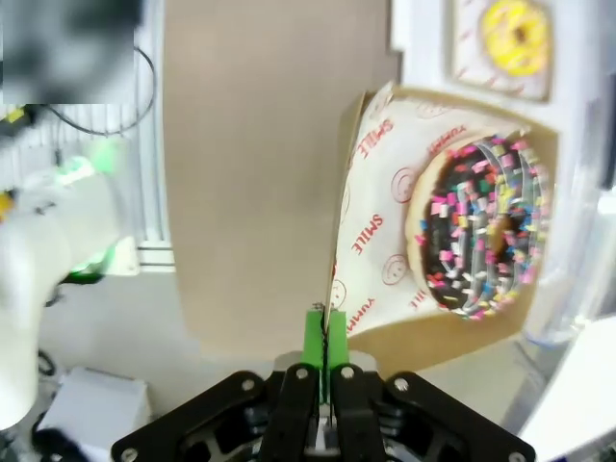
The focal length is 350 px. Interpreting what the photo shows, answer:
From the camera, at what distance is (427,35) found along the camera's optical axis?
0.317m

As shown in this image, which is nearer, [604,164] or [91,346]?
[604,164]

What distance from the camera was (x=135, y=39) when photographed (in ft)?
1.392

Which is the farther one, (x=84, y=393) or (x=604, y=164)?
(x=84, y=393)

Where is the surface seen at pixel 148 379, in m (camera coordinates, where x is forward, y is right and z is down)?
(1.604, -0.841, 0.738)

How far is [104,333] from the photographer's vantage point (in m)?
1.470

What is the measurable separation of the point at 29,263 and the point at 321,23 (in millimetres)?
406

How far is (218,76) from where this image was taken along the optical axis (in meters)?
0.333

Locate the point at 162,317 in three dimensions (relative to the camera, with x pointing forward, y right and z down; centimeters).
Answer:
(145.3, -65.8, 35.0)

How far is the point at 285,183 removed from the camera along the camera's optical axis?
383 millimetres

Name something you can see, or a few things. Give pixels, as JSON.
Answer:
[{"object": "carton", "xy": [433, 332]}, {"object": "white printed paper liner", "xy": [371, 213]}]

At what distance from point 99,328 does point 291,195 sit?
154.5cm

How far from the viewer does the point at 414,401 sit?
97 millimetres

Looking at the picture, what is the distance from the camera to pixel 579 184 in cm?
38.1

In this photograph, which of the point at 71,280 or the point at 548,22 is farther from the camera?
the point at 71,280

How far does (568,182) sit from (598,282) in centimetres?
19.6

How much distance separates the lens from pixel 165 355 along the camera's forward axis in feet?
5.064

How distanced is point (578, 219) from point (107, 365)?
6.500 feet
